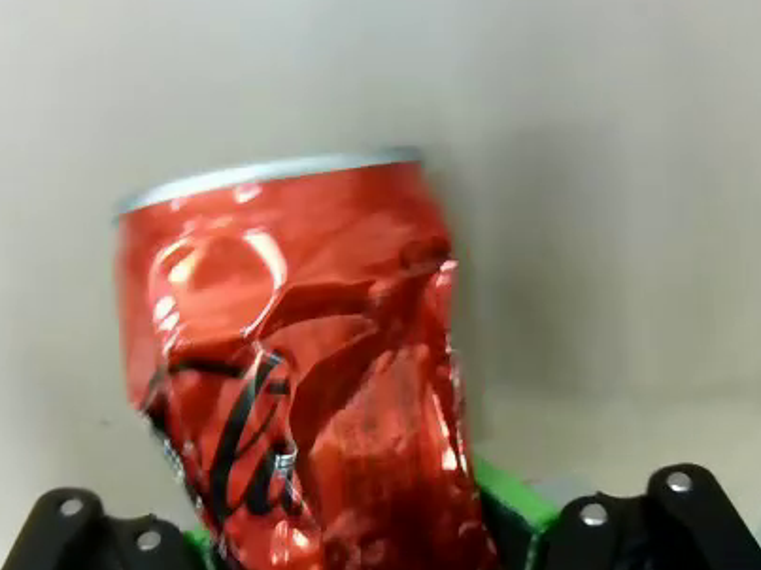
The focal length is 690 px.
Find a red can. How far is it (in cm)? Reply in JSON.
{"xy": [287, 285], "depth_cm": 9.9}
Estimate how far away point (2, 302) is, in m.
0.155
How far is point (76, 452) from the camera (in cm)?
16.5
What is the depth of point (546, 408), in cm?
15.5
